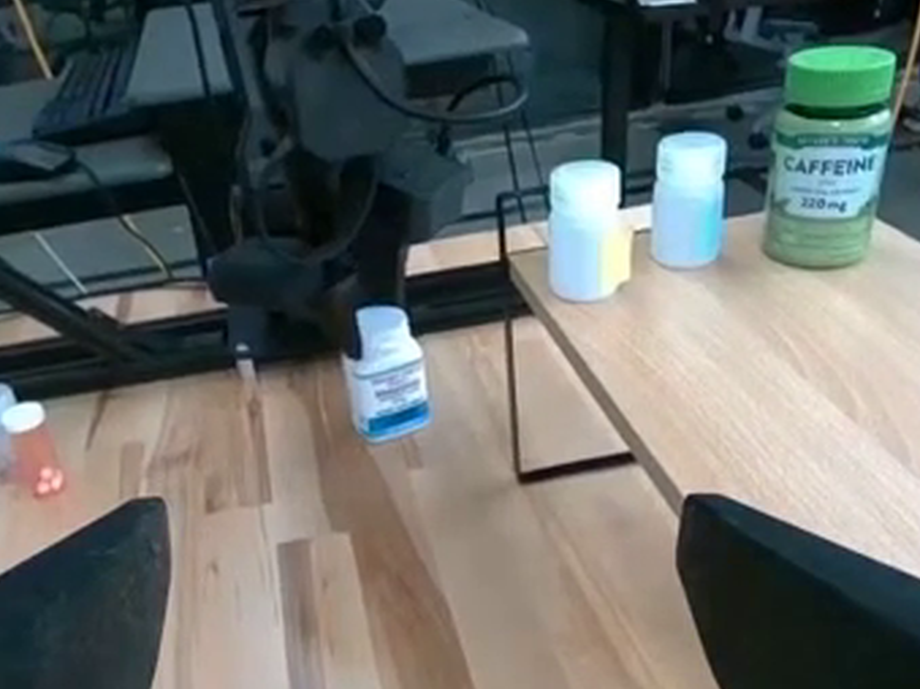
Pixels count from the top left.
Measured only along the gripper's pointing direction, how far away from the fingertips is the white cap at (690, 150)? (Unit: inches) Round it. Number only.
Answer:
13
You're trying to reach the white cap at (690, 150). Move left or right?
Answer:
right
